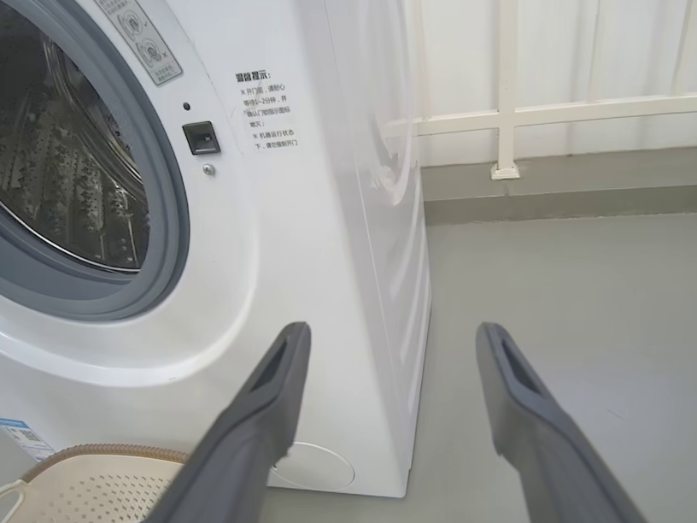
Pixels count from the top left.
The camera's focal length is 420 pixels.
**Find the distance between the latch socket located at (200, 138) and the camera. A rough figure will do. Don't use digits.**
Three hundred four millimetres

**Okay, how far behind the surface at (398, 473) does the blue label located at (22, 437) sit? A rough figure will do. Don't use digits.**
One hundred fifty-four millimetres

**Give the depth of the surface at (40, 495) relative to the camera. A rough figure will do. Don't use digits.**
Five hundred one millimetres

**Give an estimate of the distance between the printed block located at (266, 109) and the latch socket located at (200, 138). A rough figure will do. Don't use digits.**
Seventy millimetres

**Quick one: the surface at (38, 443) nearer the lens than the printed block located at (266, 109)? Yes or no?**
No

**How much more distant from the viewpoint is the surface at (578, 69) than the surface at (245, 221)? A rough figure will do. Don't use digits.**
Six hundred ten millimetres

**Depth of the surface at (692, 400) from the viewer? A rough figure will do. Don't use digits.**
Five hundred twenty millimetres

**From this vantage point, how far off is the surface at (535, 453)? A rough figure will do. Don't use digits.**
Sixty-eight millimetres

